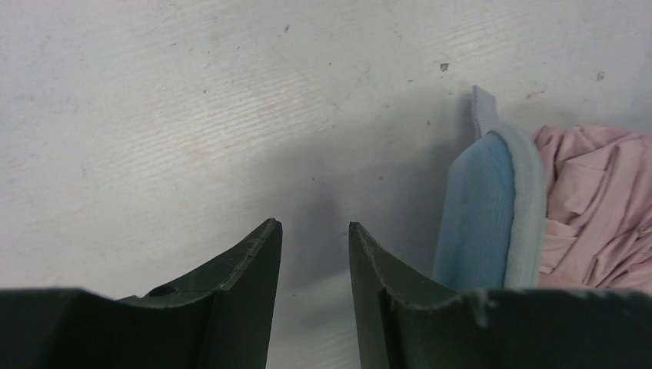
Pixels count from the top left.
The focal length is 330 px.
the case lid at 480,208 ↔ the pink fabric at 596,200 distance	6 cm
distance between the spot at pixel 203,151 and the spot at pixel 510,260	15 cm
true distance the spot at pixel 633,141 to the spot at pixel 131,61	23 cm
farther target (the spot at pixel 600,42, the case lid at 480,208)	The spot at pixel 600,42
